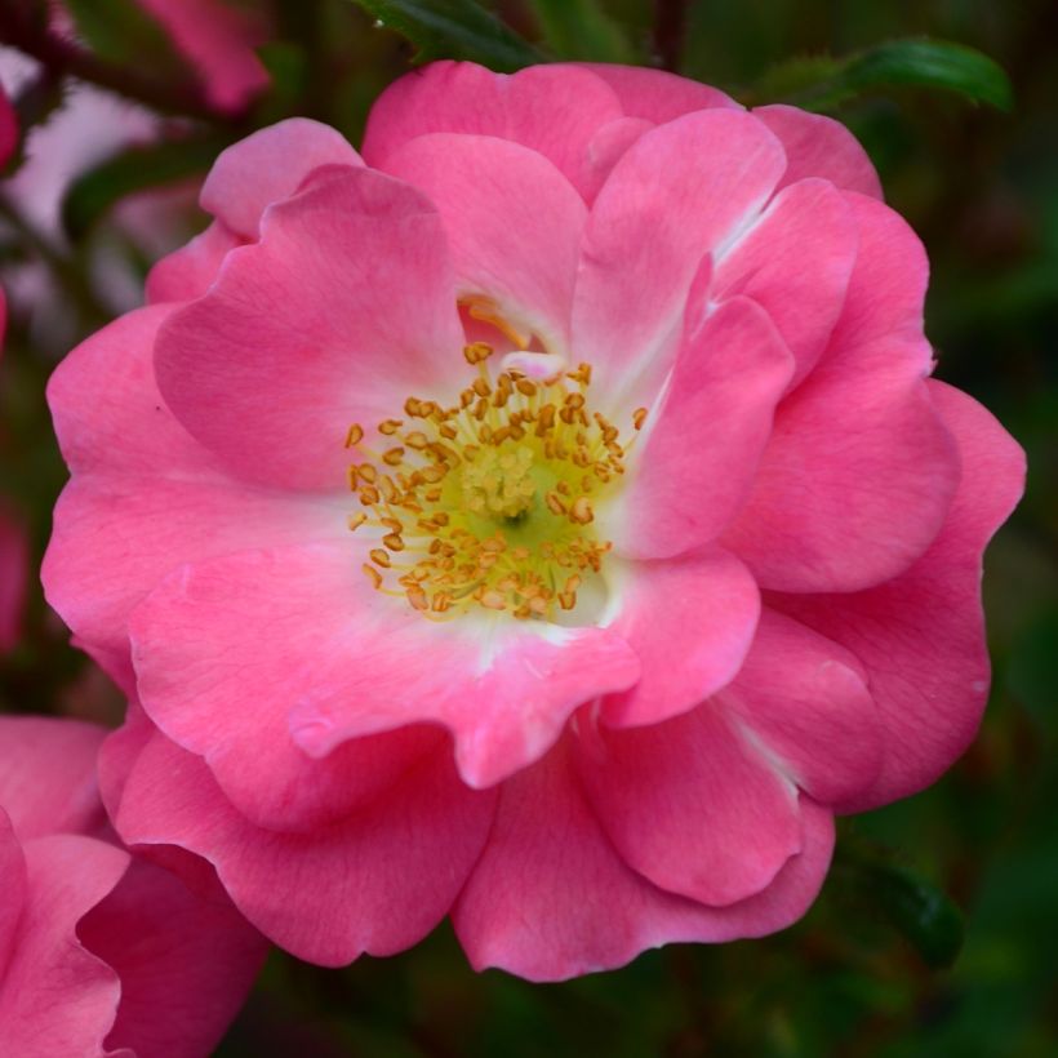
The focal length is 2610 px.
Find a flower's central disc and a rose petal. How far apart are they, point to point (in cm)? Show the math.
Flower's central disc: pixel (490, 492), depth: about 19.8 cm
Rose petal: pixel (345, 676), depth: about 17.9 cm
Offset in the image plane: about 1.6 cm
Depth offset = 19.8 - 17.9 = 1.9 cm
Distance = sqrt(offset in the image plane^2 + depth offset^2) = sqrt(1.6^2 + 1.9^2) = 2.5 cm
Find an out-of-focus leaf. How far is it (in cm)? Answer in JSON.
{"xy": [893, 74], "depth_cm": 18.8}
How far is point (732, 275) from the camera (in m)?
0.175
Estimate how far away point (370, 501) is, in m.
0.194
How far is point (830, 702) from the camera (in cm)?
17.0
